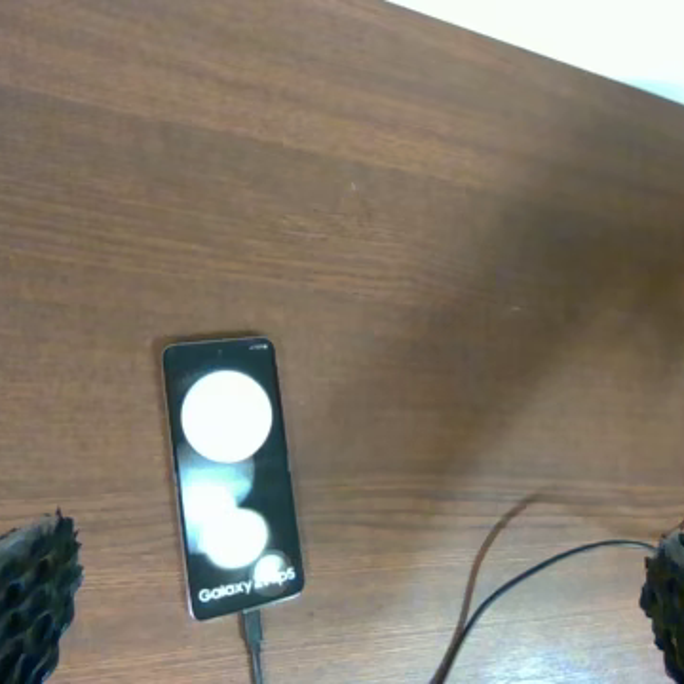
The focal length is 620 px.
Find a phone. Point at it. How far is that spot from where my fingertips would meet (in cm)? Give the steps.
Where the fingertips would meet: at (368, 561), depth ~ 9.5 cm
Phone: at (219, 371), depth ~ 39.0 cm
Ahead = object depth - fingertip depth = 39.0 - 9.5 = 29.5 cm
Right of the fingertips ~ -9.7 cm
Down from the fingertips ~ -1.6 cm
Distance = sqrt(ahead**2 + right**2 + down**2) = sqrt(29.5**2 + (-9.7)**2 + (-1.6)**2) = 31.1 cm
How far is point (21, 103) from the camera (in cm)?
37.3
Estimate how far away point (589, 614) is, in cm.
49.1
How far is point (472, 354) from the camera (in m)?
0.484
